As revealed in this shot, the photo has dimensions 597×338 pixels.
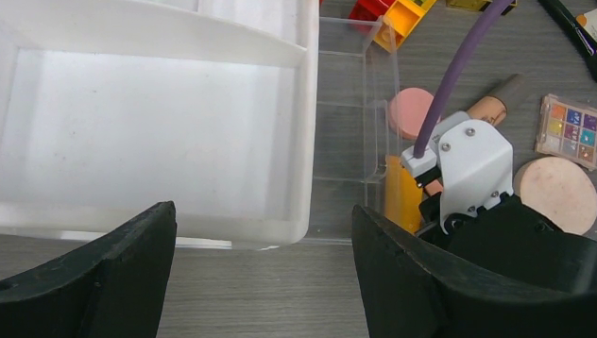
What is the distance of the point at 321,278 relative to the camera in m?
0.410

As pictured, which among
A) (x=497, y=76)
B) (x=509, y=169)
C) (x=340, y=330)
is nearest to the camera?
(x=509, y=169)

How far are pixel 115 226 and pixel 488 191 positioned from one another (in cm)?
23.4

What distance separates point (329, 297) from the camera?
40.7cm

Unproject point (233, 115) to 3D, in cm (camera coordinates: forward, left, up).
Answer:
(21.7, 3.5, 2.9)

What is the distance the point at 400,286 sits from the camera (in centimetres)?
9.7

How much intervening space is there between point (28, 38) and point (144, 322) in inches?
6.61

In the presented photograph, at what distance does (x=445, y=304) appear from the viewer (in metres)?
0.074

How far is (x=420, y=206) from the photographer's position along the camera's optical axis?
32.6 centimetres

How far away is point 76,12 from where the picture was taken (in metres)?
0.177

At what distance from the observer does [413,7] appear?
16.56 inches

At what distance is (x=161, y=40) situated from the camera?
0.655ft

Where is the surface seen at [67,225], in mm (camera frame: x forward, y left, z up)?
(143, 84, -21)

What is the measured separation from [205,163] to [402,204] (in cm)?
26.4

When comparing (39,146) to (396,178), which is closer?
(39,146)

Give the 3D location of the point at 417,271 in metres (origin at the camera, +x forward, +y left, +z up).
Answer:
(0.087, -0.025, -0.021)

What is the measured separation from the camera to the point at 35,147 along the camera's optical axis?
0.645 feet

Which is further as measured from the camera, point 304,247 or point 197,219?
point 304,247

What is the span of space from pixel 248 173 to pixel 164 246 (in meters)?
0.086

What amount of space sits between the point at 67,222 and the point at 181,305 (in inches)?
10.52

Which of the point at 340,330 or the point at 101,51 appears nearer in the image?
the point at 101,51

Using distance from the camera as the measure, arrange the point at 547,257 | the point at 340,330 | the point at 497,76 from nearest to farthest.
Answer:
the point at 547,257 → the point at 340,330 → the point at 497,76

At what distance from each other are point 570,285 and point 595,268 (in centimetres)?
1.5
